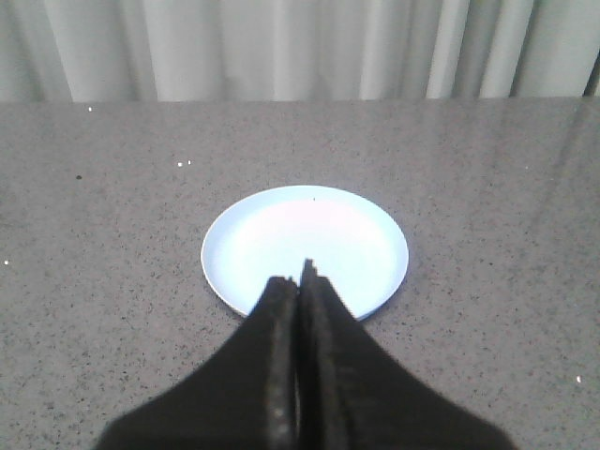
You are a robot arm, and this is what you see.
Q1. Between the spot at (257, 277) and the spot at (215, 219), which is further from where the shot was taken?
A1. spot at (215, 219)

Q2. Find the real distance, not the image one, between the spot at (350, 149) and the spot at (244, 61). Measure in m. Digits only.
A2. 0.230

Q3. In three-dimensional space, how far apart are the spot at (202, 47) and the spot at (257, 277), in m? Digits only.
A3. 0.402

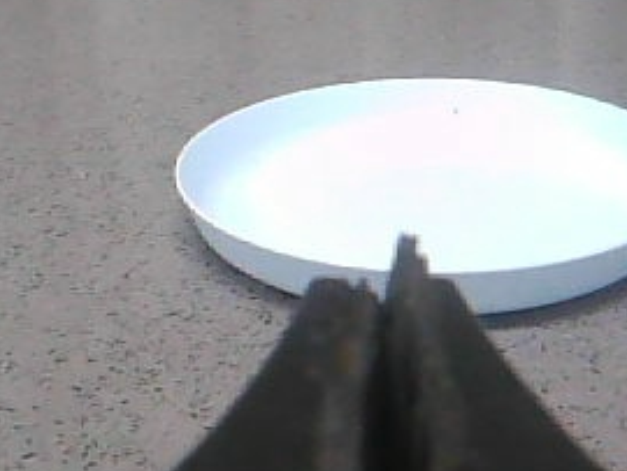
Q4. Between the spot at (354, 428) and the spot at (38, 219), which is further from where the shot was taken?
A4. spot at (38, 219)

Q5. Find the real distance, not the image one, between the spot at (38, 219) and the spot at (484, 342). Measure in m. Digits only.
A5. 0.334

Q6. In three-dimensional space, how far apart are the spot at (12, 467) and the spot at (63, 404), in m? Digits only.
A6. 0.026

